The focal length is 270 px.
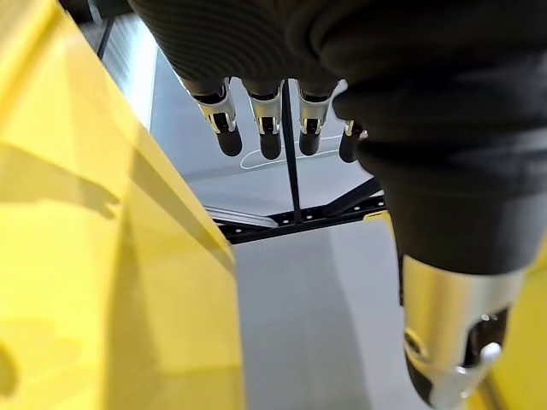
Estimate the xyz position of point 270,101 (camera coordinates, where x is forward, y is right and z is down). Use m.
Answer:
(0.159, -0.005, -0.071)

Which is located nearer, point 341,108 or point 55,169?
point 341,108

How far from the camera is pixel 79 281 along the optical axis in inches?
7.66

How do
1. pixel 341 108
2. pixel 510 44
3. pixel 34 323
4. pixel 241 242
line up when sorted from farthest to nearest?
pixel 241 242 > pixel 34 323 > pixel 341 108 > pixel 510 44

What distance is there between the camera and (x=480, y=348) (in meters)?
0.066

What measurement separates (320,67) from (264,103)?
88 millimetres

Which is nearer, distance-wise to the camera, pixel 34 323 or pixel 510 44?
pixel 510 44

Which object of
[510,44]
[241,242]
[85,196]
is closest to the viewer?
[510,44]

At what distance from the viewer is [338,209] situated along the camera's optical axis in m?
0.576

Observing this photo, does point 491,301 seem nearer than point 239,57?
Yes

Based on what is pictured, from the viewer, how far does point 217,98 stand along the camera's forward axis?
0.438 ft

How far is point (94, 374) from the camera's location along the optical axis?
19.1cm

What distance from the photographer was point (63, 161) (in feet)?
0.661

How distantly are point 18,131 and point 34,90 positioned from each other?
41 mm

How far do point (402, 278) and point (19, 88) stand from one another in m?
0.256

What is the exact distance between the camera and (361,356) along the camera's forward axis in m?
0.606

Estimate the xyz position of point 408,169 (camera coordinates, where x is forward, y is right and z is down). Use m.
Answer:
(0.056, 0.027, -0.011)

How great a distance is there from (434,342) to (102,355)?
0.228m

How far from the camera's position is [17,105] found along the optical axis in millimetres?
174

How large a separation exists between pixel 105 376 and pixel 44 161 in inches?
6.39

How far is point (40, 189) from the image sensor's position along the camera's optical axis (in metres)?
0.179

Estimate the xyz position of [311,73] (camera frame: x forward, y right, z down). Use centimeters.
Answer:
(8.7, 1.0, -4.8)

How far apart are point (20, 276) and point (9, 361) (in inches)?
1.80
